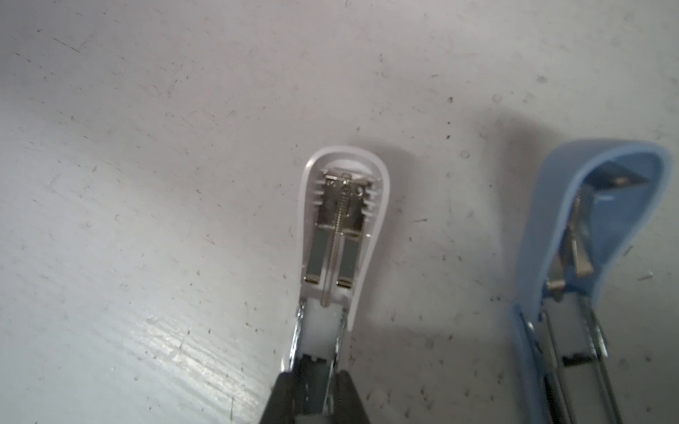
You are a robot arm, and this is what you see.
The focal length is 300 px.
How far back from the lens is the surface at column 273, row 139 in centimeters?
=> Around 13.5 cm.
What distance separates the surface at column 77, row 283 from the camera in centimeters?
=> Around 12.2 cm.
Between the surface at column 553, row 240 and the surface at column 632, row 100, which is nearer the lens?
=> The surface at column 553, row 240.
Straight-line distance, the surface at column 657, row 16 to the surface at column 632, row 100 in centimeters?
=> Around 4.2 cm.
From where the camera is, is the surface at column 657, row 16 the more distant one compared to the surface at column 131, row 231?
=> Yes.
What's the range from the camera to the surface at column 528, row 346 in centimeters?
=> Around 11.7 cm.
